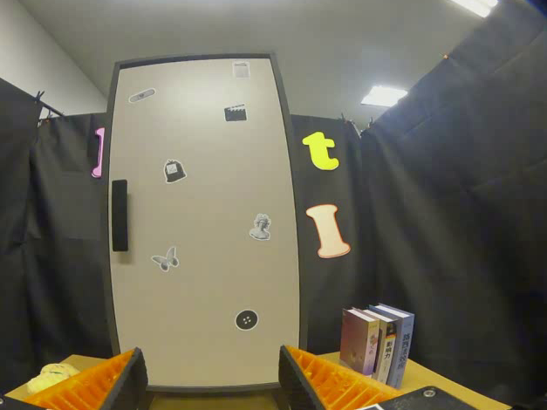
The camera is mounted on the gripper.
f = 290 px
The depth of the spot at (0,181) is 792 millimeters.
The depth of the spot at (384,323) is 547 millimeters.
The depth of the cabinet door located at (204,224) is 487 millimeters.
